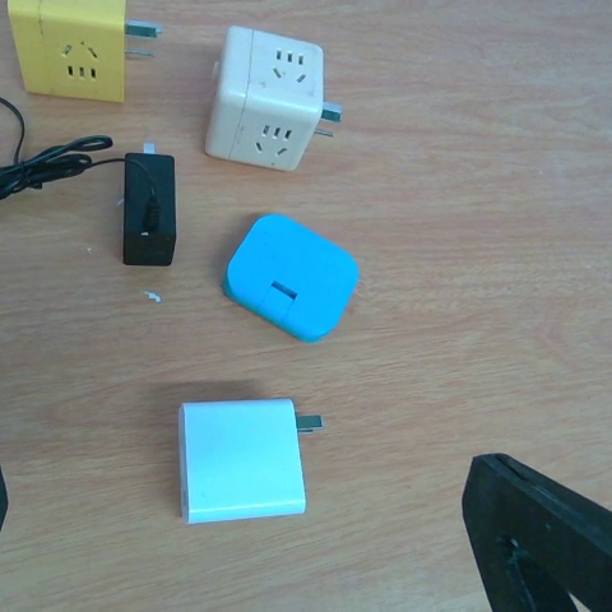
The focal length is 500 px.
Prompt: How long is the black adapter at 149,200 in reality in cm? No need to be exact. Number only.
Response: 6

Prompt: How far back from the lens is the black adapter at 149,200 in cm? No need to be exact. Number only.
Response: 23

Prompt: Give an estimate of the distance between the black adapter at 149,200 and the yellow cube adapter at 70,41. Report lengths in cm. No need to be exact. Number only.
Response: 11

